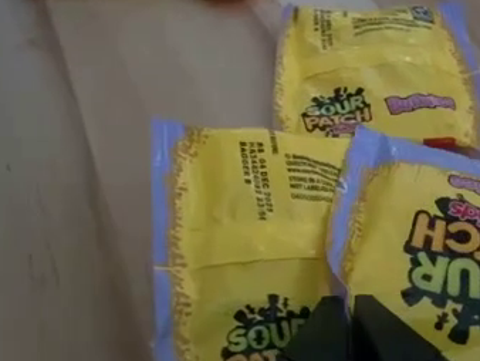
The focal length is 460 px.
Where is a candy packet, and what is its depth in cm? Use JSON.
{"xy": [244, 181], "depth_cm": 12.4}
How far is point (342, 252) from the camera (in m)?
0.12
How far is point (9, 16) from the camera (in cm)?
17.7
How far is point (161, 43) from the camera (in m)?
0.18
